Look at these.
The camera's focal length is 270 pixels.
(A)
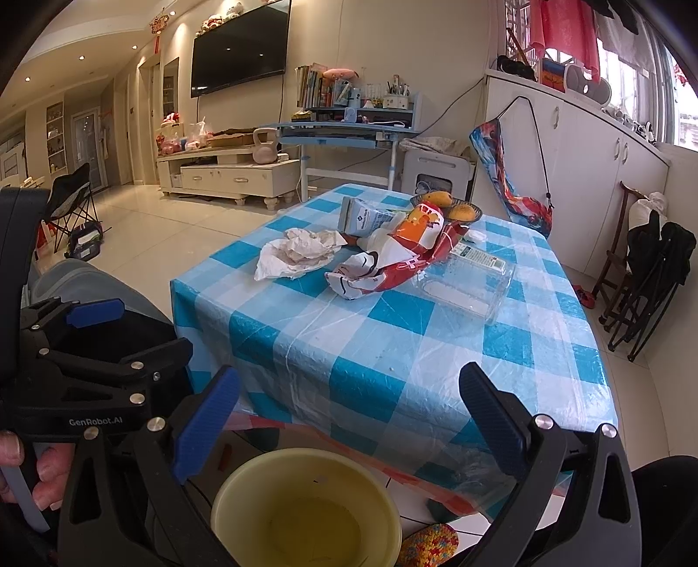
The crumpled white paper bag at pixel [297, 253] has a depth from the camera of 0.28 metres.
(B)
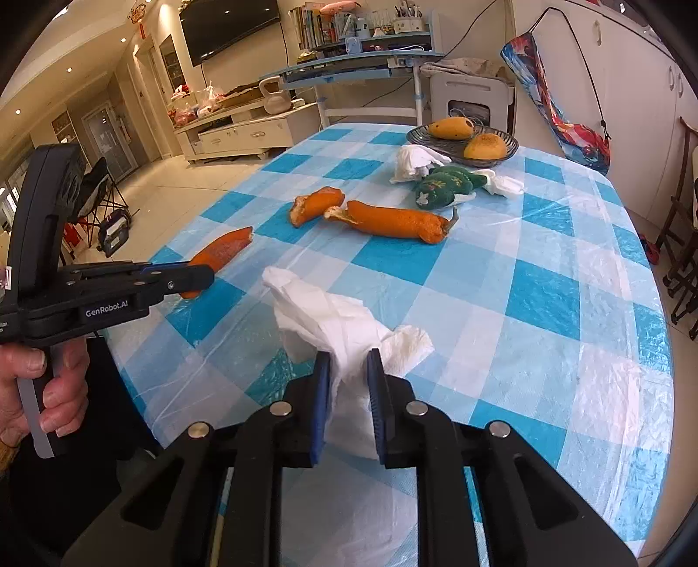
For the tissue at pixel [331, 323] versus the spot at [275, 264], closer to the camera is the tissue at pixel [331, 323].
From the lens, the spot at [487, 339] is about 0.13 metres away.
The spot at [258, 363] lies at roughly 0.15 metres from the camera.
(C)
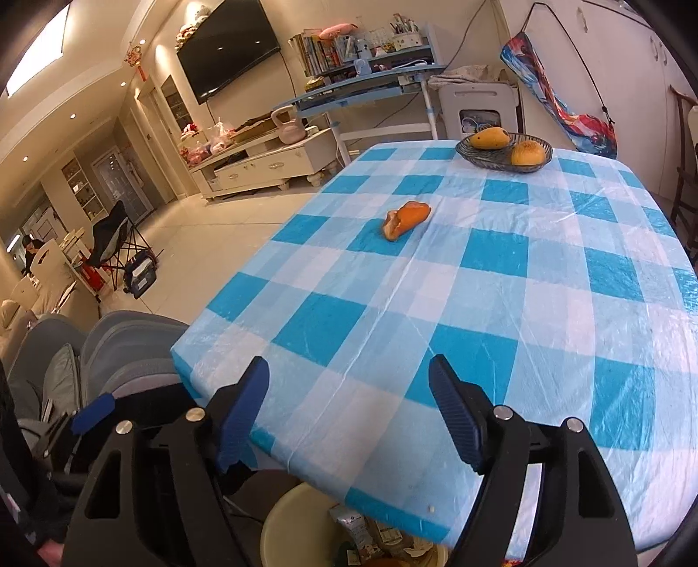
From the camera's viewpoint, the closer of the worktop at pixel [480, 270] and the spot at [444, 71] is the worktop at pixel [480, 270].
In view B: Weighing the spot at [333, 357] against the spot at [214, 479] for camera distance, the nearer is the spot at [214, 479].
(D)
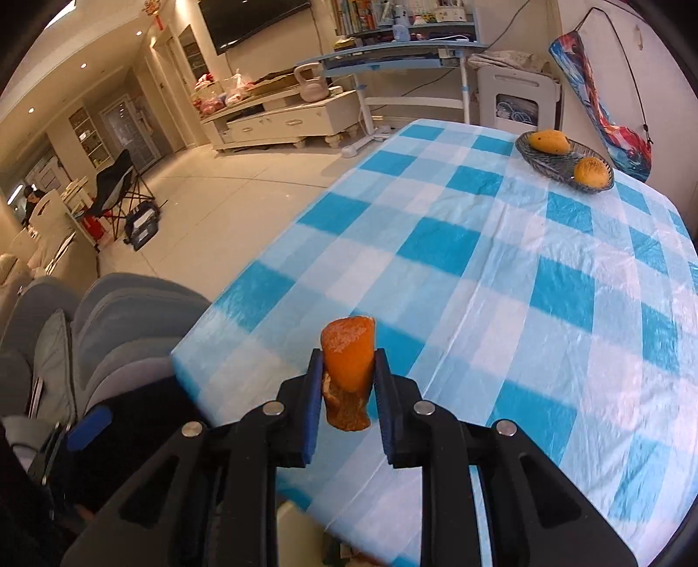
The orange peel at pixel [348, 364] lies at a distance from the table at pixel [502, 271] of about 0.14 metres.
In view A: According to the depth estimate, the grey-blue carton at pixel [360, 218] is 0.31 metres from the camera.
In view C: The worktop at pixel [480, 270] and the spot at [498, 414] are 0.14 metres apart.
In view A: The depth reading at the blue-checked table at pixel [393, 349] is 0.21 metres.
